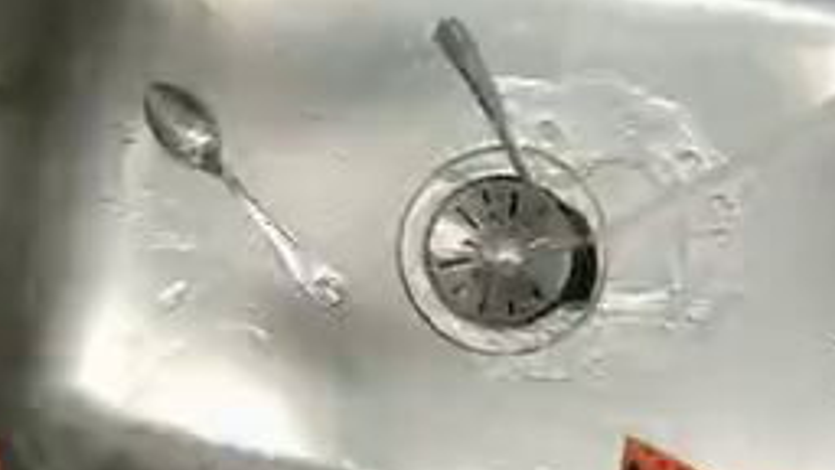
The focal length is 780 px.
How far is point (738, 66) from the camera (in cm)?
40.7
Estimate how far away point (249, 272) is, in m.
0.439
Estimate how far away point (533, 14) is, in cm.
41.8
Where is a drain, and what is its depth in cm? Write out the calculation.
Pixel: (494, 249)
Opposite edges: (500, 151), (500, 350)
Size in pixels = 350 - 151 = 199 px
True size ~ 11.0 cm
Distance from the camera = focal length * true size / size in pixels = 780 * 11.0 / 199 = 43.1 cm
